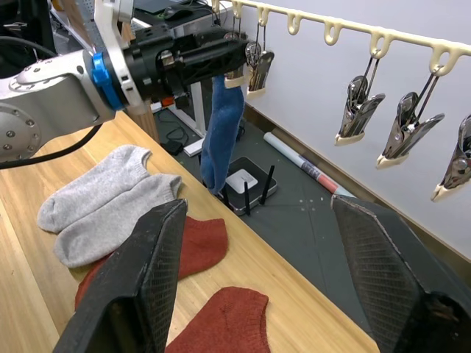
[request] Suppose a tracker confused the two and placed the light grey sock at 115,176 at the metal clip's location. In the image, is its error toward the right or left?
[reply] Right
[request] So that the arms' paths don't cross, which object should the left-hand arm in the image handle, the light grey sock at 115,176 or the metal clip?
[reply] The light grey sock
